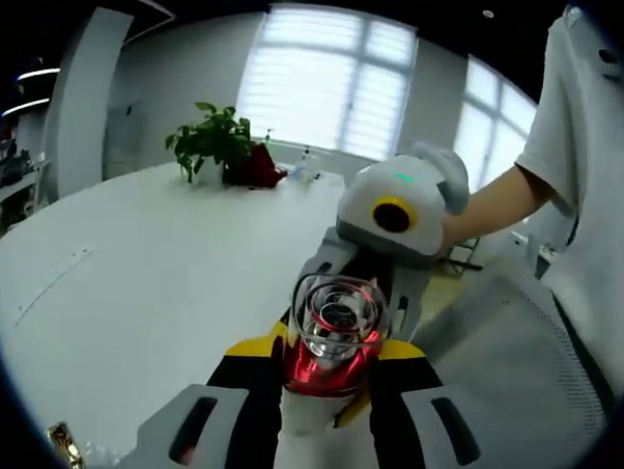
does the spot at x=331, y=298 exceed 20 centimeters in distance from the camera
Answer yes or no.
no
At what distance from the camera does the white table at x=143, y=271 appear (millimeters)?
306 millimeters
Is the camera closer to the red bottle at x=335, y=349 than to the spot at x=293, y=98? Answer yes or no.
yes
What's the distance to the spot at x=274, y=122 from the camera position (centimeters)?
211 centimeters
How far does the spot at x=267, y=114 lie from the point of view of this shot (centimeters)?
207 centimeters
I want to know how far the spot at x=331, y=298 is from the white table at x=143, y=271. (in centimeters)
38 centimeters
